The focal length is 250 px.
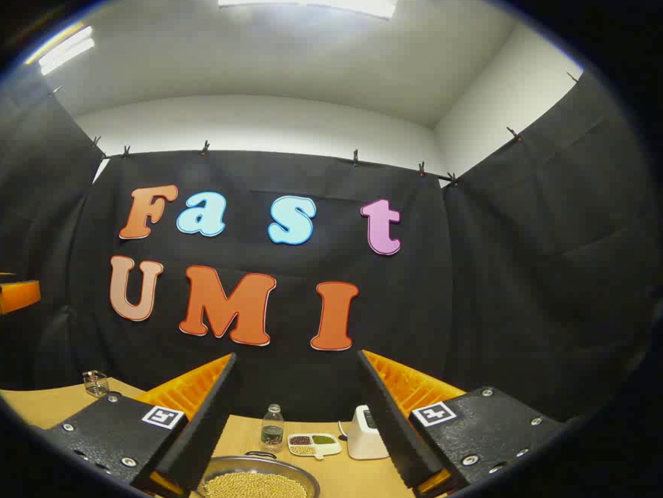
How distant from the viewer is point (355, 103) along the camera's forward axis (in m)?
2.431

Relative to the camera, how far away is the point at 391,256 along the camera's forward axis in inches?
41.12

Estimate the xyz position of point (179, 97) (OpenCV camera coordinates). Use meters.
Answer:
(-1.741, -2.122, 1.947)

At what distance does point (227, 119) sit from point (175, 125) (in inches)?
22.98

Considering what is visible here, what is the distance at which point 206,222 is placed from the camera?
2.938 ft

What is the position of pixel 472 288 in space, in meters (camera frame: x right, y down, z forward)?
(0.652, 0.200, 0.962)

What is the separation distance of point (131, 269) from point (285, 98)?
2.660 metres

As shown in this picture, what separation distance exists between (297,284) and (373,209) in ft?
1.695

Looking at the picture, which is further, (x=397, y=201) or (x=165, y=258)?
(x=397, y=201)

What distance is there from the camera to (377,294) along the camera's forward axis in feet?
3.207

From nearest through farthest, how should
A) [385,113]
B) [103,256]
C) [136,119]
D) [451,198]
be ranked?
[103,256] → [451,198] → [136,119] → [385,113]

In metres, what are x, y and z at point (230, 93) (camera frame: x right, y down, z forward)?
(-1.094, -2.094, 2.118)

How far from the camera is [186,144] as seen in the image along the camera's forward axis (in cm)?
181.4

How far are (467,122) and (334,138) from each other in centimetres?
155.1

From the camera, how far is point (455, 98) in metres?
2.063

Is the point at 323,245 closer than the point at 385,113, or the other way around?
the point at 323,245

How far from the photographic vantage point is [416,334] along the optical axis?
95.5cm

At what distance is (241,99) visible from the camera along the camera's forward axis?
2.150 m

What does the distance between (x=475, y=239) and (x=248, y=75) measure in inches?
106.54

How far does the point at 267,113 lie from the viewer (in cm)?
217.5

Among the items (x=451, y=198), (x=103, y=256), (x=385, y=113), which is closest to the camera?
(x=103, y=256)

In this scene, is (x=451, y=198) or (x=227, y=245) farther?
(x=451, y=198)

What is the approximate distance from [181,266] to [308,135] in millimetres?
1993
